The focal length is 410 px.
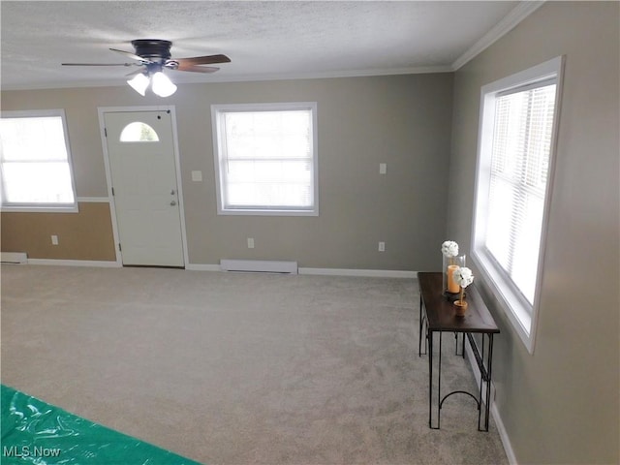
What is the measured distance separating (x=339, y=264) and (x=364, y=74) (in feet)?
7.14

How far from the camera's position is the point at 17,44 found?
109 inches

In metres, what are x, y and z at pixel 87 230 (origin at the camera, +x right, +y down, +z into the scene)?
(-2.91, -0.03, 5.41)

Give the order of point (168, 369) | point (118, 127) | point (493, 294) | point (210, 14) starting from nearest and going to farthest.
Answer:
point (210, 14), point (493, 294), point (168, 369), point (118, 127)

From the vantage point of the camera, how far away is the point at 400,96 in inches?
174

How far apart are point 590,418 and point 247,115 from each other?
14.1 feet

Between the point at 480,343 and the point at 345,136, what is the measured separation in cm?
264

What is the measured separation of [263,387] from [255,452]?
0.58 metres

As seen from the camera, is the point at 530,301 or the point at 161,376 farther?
the point at 161,376

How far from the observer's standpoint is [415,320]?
3805mm

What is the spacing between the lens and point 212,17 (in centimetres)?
220

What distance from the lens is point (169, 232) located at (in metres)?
5.22

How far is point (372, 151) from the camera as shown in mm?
4598

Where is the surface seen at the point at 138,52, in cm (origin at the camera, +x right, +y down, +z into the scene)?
(-113, -118, 272)

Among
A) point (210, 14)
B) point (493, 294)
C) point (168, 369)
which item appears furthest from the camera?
point (168, 369)

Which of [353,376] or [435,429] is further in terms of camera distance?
[353,376]

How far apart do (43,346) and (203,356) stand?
141 cm

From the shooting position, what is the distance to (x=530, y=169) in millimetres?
2266

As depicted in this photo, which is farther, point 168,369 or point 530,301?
point 168,369

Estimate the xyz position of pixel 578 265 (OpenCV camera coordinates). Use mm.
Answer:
(981, 122, 1506)

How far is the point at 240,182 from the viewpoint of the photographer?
16.5ft

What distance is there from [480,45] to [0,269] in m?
6.10

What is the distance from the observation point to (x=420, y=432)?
242 cm
